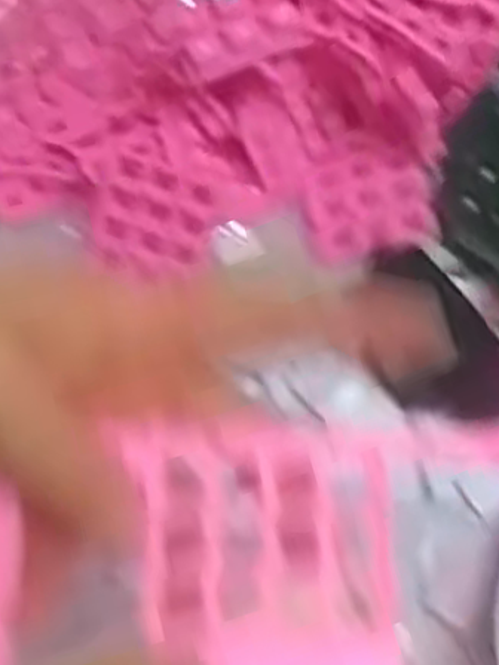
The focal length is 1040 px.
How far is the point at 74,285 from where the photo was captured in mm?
263

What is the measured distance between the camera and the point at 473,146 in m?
0.429

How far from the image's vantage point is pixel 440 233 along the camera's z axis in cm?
44.4

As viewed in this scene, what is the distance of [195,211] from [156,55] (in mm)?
62

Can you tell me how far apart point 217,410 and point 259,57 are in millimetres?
166

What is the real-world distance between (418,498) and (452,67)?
0.174 meters

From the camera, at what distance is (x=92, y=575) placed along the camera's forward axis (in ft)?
0.848

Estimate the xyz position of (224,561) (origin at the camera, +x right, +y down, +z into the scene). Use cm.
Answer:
(-0.6, 5.7, 26.2)

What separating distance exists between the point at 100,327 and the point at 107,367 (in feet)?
0.035

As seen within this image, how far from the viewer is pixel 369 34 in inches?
15.82

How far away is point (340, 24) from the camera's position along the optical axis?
1.301 feet

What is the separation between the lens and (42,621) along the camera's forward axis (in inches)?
9.96

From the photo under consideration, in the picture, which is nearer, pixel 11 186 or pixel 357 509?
pixel 357 509

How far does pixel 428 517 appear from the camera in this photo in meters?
0.417

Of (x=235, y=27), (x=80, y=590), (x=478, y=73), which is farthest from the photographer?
(x=478, y=73)

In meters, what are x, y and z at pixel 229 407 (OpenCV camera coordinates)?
(-0.005, 0.020, 0.279)

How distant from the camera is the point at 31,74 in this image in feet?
1.320

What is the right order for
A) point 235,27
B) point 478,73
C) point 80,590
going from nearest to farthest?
point 80,590 → point 235,27 → point 478,73

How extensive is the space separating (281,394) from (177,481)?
3.7cm

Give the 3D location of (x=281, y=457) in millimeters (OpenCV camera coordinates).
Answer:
(8, 33, 275)

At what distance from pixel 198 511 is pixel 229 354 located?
0.139ft

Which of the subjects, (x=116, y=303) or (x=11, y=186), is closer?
(x=116, y=303)

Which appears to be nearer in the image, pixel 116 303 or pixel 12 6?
pixel 116 303
